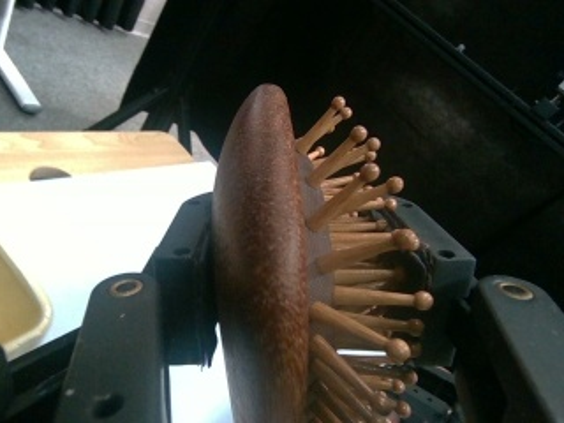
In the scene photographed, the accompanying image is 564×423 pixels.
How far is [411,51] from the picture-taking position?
3.784 ft

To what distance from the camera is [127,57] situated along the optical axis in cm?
207.7

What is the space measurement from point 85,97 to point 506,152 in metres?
1.571

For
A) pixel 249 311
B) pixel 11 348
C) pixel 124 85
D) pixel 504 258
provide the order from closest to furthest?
pixel 249 311
pixel 11 348
pixel 504 258
pixel 124 85

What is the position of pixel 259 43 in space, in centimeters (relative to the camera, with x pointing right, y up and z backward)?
(-8.5, 63.3, -143.3)

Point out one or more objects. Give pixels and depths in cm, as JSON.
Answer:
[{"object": "hairbrush", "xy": [261, 265], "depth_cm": 7.1}]

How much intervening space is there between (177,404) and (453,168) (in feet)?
3.472

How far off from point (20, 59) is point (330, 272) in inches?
74.69

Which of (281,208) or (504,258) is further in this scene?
(504,258)

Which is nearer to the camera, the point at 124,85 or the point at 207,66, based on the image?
the point at 207,66

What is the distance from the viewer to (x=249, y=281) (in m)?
0.071

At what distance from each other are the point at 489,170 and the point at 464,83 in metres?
0.248

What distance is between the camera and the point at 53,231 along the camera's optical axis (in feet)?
1.130

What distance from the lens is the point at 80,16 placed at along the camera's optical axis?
6.652ft

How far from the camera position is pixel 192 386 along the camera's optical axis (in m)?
0.323

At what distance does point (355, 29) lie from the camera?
1241 millimetres

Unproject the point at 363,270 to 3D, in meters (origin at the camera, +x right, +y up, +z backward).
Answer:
(0.019, -0.014, -0.090)

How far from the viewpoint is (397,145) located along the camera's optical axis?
4.023 ft
